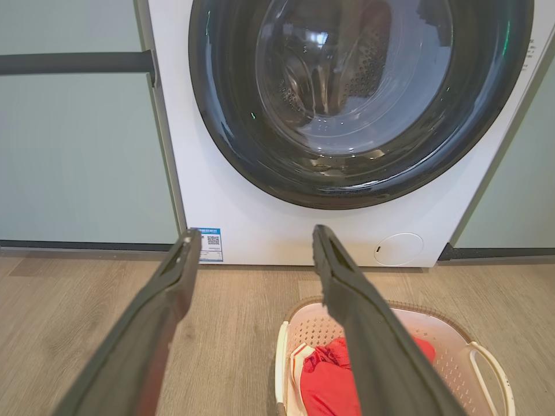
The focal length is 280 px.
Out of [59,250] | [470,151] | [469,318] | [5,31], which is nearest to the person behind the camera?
[5,31]

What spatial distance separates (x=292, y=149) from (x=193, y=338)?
424mm

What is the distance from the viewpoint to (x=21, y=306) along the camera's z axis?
1.994 ft

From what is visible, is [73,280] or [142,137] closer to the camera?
[142,137]

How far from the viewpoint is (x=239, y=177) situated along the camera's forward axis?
1.774 feet

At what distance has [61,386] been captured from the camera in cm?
48.8

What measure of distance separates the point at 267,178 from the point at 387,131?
8.76 inches

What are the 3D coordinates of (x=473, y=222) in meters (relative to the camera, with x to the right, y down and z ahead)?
(0.444, 0.032, 0.656)

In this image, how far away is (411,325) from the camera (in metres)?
0.493

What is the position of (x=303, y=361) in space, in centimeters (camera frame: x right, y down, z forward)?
(4.4, 26.2, 49.3)

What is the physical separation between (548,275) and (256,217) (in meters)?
0.805

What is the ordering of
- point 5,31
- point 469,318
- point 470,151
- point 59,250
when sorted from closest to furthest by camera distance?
point 5,31 < point 470,151 < point 469,318 < point 59,250

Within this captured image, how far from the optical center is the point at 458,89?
44.4 centimetres

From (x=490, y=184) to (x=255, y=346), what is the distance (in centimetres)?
58.1

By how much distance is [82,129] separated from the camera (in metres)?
0.483

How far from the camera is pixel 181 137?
1.601ft

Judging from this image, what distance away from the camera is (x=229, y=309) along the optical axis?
63.3cm

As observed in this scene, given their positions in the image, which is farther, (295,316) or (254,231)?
(254,231)

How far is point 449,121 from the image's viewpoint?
1.529 feet

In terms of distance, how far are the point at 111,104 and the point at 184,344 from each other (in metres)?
0.470

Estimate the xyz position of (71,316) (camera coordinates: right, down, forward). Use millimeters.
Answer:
(-450, 240, 598)

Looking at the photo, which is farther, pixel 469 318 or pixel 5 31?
pixel 469 318

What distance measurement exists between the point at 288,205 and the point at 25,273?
696 millimetres
